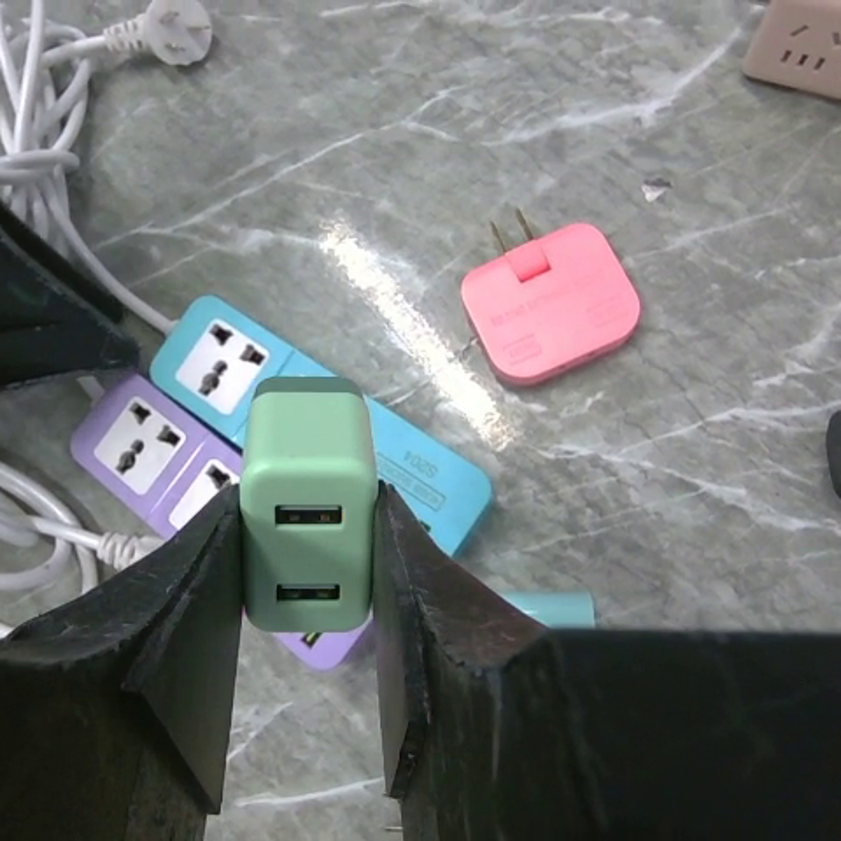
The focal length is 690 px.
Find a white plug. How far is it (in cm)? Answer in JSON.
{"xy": [170, 30], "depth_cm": 36.0}
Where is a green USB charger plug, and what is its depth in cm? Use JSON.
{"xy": [310, 480], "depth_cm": 12.5}
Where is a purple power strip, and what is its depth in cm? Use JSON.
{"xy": [155, 456], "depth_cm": 30.4}
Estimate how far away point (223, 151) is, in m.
0.364
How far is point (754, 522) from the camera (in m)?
0.270
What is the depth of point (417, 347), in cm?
31.7
